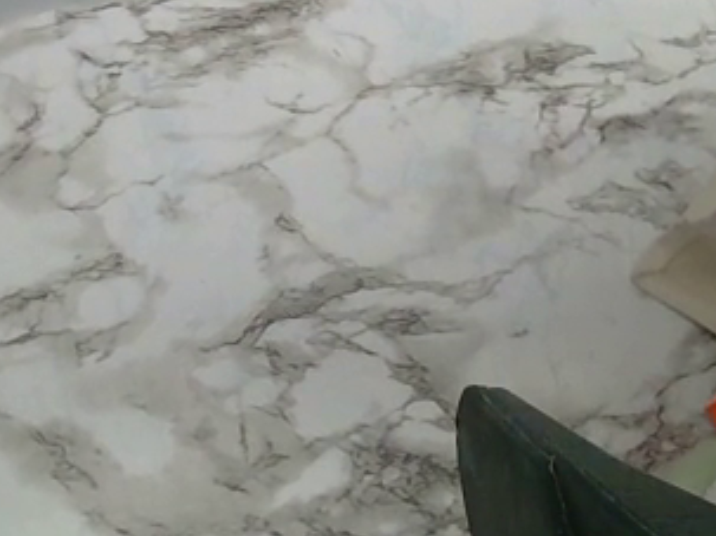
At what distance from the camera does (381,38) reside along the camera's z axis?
53.4 centimetres

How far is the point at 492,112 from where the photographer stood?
0.52 metres

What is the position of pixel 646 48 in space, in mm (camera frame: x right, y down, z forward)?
(161, -123, 545)

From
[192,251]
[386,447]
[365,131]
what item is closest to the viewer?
[386,447]

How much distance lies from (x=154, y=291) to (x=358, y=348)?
0.347ft

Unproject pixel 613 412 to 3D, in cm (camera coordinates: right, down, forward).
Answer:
(12.1, 6.9, 45.6)

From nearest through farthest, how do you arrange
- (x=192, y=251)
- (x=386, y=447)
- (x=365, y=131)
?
(x=386, y=447) < (x=192, y=251) < (x=365, y=131)

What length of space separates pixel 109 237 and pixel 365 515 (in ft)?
0.62

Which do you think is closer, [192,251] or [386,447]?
[386,447]

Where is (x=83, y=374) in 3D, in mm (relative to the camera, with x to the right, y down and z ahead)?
(-134, 52, 440)

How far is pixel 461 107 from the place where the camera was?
51.9 centimetres

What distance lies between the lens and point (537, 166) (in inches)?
20.00

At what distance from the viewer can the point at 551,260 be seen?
1.593 feet

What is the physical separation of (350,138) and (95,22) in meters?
0.17

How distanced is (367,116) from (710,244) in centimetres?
18.4

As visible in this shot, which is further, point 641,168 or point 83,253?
point 641,168

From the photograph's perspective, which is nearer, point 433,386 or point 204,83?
point 433,386

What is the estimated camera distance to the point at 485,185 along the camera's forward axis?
501mm

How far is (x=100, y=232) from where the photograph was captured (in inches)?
18.58

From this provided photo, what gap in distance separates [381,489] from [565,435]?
319 mm

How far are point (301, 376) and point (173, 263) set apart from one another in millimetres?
88

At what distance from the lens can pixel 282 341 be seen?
1.496 ft

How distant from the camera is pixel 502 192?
1.639 ft
